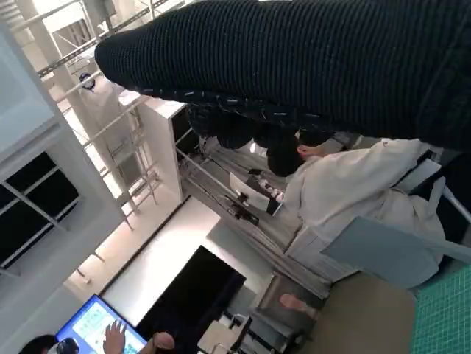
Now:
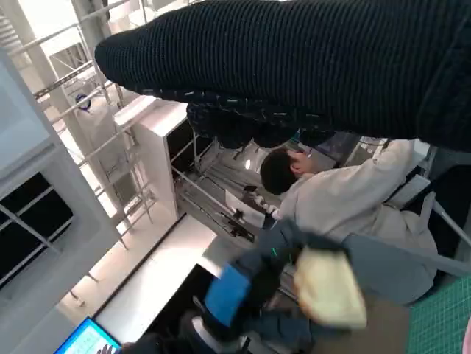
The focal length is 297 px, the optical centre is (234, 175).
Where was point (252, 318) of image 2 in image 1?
moved
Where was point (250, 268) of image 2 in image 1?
moved
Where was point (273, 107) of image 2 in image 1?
on the gripper
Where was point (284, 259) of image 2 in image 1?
moved
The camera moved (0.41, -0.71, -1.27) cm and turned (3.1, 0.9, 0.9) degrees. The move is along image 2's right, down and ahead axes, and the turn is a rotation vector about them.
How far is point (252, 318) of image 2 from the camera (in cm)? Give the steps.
Same point in image 1: it moved, so can't triangulate
Estimated depth ~ 28.9 cm
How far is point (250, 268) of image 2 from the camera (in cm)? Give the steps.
Same point in image 1: it moved, so can't triangulate
Estimated depth ~ 27.0 cm
